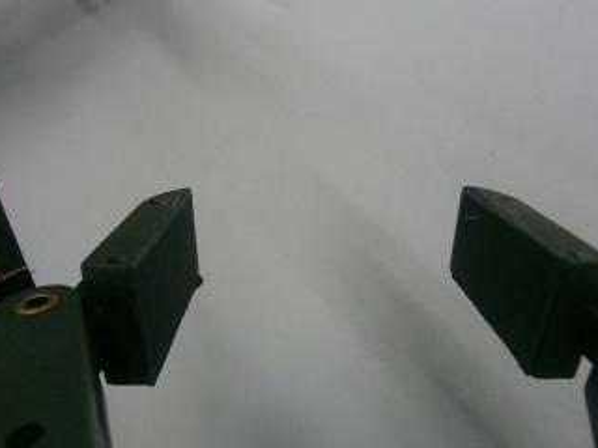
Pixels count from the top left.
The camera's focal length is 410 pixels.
The point at (x=126, y=185) is at a depth of 21.8 cm.
The point at (x=223, y=336) is at a depth of 15.7 cm.
The point at (x=208, y=193) is at a depth of 19.7 cm.
The point at (x=595, y=159) is at a depth of 14.7 cm.
The point at (x=458, y=79) is at a depth of 18.5 cm.
The point at (x=303, y=55) is at a depth of 22.7 cm.
The distance from the camera to the point at (x=570, y=320) comes out to 7.3 cm.
